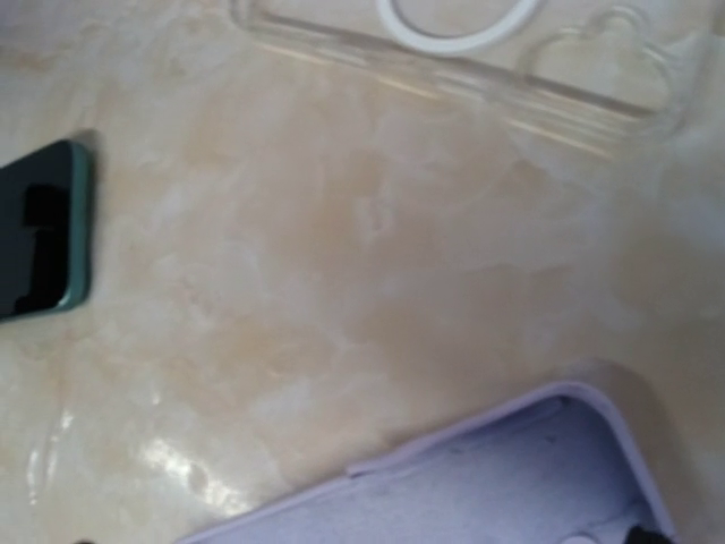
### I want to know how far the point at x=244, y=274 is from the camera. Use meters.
0.185 m

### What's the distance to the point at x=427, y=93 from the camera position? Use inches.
6.5 in

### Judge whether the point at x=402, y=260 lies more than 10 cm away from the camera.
yes

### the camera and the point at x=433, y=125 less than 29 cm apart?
yes

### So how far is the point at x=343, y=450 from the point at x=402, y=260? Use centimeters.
5.7 cm

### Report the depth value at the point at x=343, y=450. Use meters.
0.163 m

